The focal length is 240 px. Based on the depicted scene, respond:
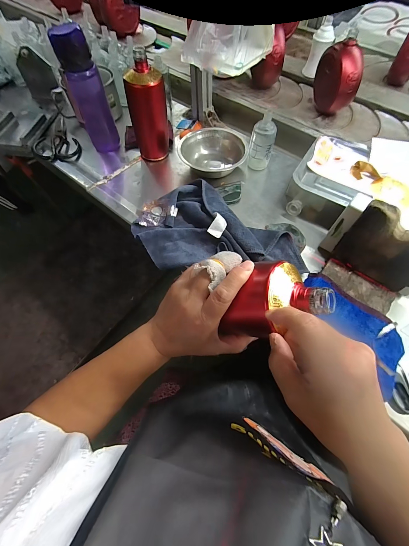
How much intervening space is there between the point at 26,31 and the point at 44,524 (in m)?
1.172

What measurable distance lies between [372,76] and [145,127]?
76.1 cm

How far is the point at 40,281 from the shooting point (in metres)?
1.082

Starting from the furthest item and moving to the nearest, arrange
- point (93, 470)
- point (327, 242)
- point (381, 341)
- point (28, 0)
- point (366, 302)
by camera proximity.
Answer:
point (28, 0) → point (327, 242) → point (366, 302) → point (381, 341) → point (93, 470)

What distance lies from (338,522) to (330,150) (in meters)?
0.617

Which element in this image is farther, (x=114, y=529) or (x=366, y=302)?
(x=366, y=302)

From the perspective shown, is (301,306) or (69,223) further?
(69,223)

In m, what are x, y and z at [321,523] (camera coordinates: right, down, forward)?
(0.086, 0.183, 0.173)

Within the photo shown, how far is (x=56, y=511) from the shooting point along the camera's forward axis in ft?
0.491

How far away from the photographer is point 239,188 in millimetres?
549

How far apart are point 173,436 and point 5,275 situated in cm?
127.3

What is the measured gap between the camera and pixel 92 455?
192mm

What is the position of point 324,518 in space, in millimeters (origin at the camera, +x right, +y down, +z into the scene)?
(89, 181, 175)

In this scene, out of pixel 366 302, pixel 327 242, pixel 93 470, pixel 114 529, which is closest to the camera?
pixel 114 529

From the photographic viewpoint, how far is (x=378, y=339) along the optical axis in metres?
0.325

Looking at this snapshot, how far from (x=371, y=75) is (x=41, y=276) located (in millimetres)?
1474

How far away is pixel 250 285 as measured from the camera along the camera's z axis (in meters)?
0.233

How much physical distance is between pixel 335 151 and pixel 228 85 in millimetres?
419

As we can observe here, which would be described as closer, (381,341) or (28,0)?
(381,341)

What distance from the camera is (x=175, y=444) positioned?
20.9 centimetres

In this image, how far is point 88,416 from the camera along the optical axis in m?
0.274

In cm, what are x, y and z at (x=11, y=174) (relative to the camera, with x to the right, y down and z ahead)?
(-98.6, -50.5, 121.1)

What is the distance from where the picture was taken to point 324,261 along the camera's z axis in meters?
0.459
